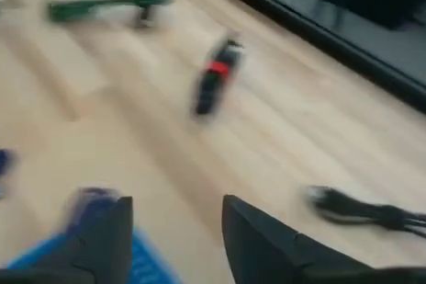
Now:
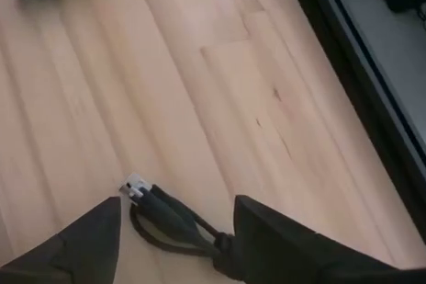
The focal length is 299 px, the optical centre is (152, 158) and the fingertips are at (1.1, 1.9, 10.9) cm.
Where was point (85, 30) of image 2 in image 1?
[237, 122]
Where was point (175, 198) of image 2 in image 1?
[341, 193]
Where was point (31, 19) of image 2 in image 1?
[208, 127]
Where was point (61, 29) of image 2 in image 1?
[224, 127]
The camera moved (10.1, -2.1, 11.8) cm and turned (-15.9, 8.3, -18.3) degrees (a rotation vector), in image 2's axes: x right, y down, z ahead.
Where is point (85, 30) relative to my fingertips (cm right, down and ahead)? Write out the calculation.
In image 1: (237, 122)
Lens distortion: small
Without the rotation = (237, 122) rotated by (15.9, -8.3, 18.3) degrees = (216, 60)
Parallax in x = 216 - 85 = 131 px
Pixels from centre = 216 - 152 = 64 px
Depth = (focal length * move right - pixels from centre * move ahead) / parallax = (299 * 10.1 - 64 * 11.8) / 131 = (3019.9 - 755.2) / 131 = 2264.7 / 131 = 17.3 cm
Right of the camera = (x - centre x) * depth / focal length = (85 - 152) * 17.3 / 299 = -3.9 cm
Down from the camera = (y - centre y) * depth / focal length = (30 - 158) * 17.3 / 299 = -7.4 cm
From the fingertips = (right, down, depth) - fingertips = (-3.9, -7.4, 17.3) - (1.1, 1.9, 10.9) = (-5.0, -9.3, 6.4) cm
Would the fingertips close on that exact spot? no
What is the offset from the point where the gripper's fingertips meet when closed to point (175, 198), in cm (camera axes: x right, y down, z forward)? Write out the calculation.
In image 1: (341, 193)
Lens distortion: small
Without the rotation = (341, 193) rotated by (15.9, -8.3, 18.3) degrees = (277, 158)
Parallax in x = 277 - 175 = 102 px
Pixels from centre = 277 - 152 = 125 px
Depth = (focal length * move right - pixels from centre * move ahead) / parallax = (299 * 10.1 - 125 * 11.8) / 102 = (3019.9 - 1475) / 102 = 1544.9 / 102 = 15.1 cm
Right of the camera = (x - centre x) * depth / focal length = (175 - 152) * 15.1 / 299 = 1.2 cm
Down from the camera = (y - centre y) * depth / focal length = (198 - 158) * 15.1 / 299 = 2.0 cm
From the fingertips = (right, down, depth) - fingertips = (1.2, 2.0, 15.1) - (1.1, 1.9, 10.9) = (0.1, 0.1, 4.2) cm
Would the fingertips close on that exact spot? no
